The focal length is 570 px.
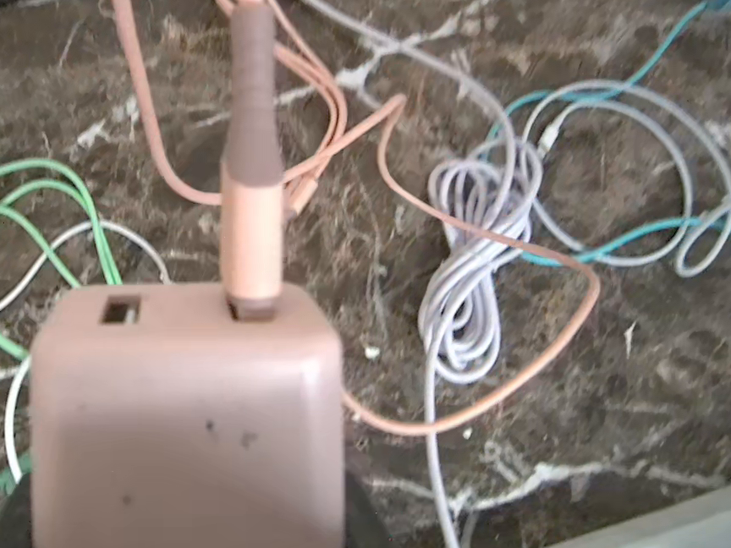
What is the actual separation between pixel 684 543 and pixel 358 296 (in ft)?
0.532

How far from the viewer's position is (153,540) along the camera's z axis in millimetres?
72

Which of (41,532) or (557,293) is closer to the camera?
(41,532)

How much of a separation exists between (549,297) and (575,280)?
1.8cm

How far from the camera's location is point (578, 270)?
36.2cm

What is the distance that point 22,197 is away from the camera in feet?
0.901

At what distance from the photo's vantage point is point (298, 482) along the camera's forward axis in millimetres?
76

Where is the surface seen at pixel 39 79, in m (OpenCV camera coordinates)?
(-0.188, -0.105, 0.288)

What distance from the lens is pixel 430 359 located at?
12.04 inches

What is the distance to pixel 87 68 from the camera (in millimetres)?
298

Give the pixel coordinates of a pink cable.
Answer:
(249, 116)

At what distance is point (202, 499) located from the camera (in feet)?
0.239

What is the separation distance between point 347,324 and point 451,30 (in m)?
0.188

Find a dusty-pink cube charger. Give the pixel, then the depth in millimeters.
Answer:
(184, 430), 70 millimeters

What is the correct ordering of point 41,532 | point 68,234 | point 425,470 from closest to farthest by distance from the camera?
1. point 41,532
2. point 68,234
3. point 425,470

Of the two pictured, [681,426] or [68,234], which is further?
[681,426]

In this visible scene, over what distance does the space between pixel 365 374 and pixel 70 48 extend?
0.242 meters

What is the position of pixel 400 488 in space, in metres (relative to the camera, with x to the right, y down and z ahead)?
(0.011, 0.094, 0.310)

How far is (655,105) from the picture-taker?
0.401 metres
